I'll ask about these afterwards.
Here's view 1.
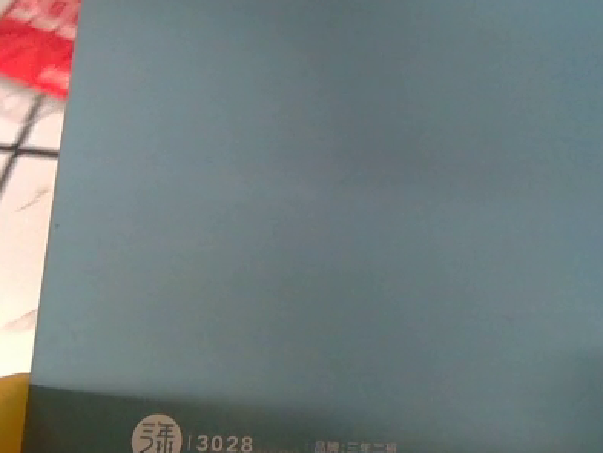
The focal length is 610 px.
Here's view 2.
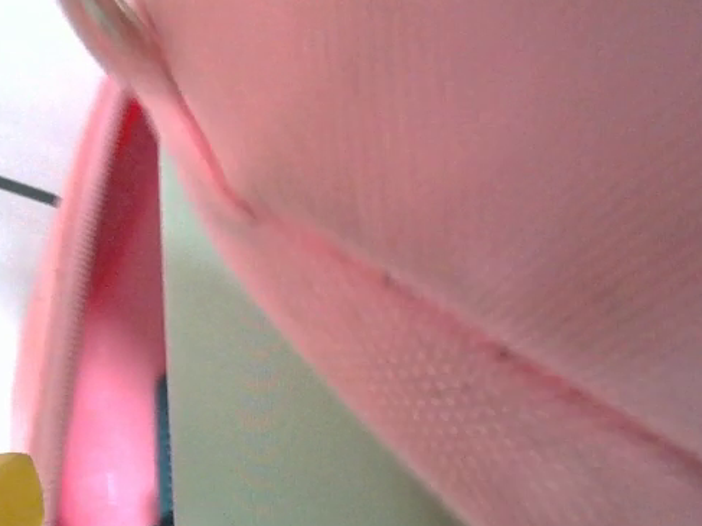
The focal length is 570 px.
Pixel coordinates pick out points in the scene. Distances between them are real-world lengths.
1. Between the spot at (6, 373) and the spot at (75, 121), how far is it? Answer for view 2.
Around 3.4 inches, point to point.
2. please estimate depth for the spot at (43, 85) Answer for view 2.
Maybe 7.4 inches.
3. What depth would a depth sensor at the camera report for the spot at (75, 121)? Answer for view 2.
The spot at (75, 121) sits about 7.5 inches away.
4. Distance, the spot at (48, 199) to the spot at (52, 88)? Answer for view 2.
1.5 inches or so.
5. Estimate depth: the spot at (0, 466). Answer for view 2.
Looks like 3.2 inches.
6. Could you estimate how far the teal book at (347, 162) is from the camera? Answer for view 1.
Around 3.7 inches.
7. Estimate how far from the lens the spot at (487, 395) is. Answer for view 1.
3.4 inches from the camera.
